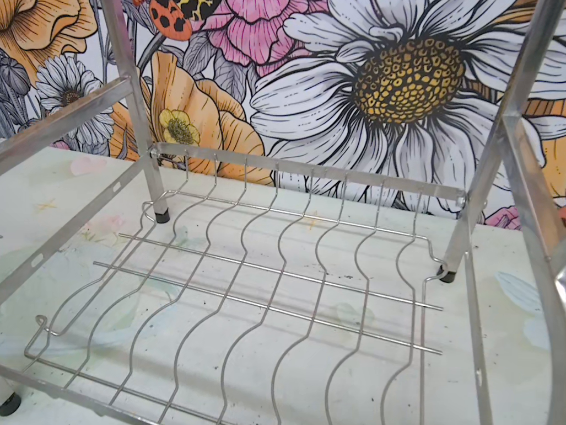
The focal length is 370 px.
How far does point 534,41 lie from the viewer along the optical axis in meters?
0.25

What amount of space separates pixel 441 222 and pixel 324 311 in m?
0.19

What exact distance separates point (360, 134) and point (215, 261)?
21.6 cm

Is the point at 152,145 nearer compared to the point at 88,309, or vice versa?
the point at 88,309

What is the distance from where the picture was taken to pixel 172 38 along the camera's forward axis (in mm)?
454

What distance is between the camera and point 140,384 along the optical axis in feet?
0.88

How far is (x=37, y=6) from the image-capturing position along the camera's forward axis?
0.48m

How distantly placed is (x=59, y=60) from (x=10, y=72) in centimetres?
10.2

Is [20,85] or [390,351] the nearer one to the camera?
[390,351]

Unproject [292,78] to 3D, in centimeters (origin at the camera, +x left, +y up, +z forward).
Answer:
(-0.8, 13.7, 43.7)

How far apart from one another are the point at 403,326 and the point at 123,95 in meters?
0.31

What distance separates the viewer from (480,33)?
369 millimetres

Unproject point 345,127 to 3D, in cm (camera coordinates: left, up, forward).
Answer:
(-7.0, 8.8, 44.7)

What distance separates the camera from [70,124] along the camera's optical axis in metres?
0.28

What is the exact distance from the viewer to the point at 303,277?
36.0 centimetres

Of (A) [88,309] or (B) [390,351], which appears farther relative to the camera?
(A) [88,309]

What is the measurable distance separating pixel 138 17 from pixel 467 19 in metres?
0.35

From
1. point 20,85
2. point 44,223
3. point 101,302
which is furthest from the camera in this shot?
point 20,85

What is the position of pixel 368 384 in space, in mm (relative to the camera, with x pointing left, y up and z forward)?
(-65, -125, 276)

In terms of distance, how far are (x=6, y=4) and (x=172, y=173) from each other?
29.1cm

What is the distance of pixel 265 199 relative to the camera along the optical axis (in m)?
0.47

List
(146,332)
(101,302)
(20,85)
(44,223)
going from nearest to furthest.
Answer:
1. (146,332)
2. (101,302)
3. (44,223)
4. (20,85)

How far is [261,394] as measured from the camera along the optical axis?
0.27 m
